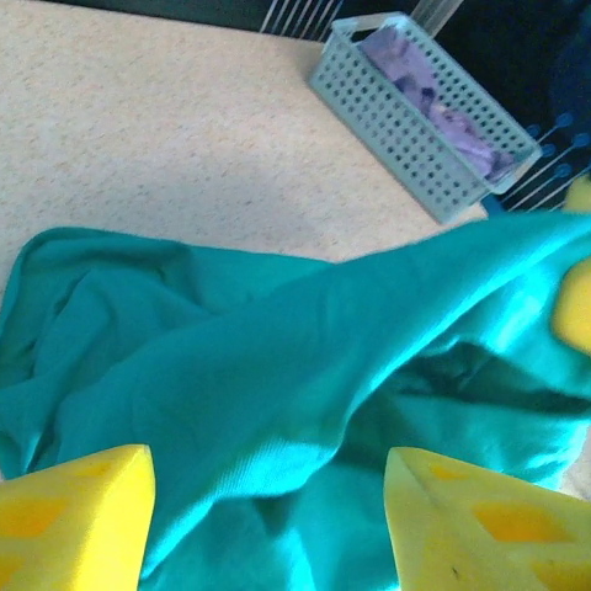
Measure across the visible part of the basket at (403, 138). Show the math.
Real span ≈ 28.4 cm
Edge pixels: (332, 27), (499, 193)
Span in pixels = √((499 - 332)² + (193 - 27)²) = 235 px
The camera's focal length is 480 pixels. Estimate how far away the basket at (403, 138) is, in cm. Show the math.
Depth = focal length × real span / span in pixels = 480 × 28.4 / 235 = 58.0 cm
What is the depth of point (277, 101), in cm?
59.7
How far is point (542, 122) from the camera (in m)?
0.668
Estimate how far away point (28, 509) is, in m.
0.071
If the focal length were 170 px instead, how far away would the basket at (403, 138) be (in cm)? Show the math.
Depth = focal length × real span / span in pixels = 170 × 28.4 / 235 = 20.5 cm
